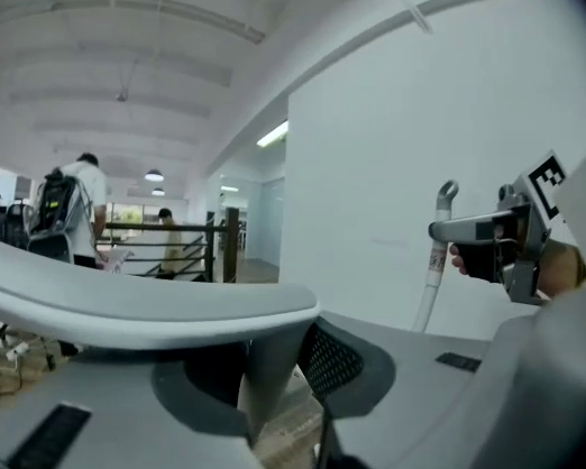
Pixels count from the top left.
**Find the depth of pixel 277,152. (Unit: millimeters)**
It's about 3838 millimeters away.

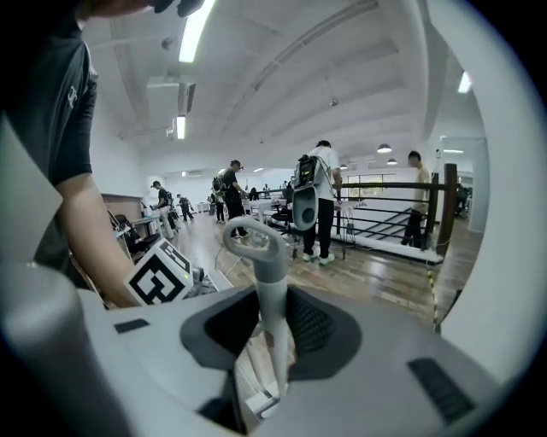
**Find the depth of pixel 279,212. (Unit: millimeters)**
It's about 2471 millimeters away.

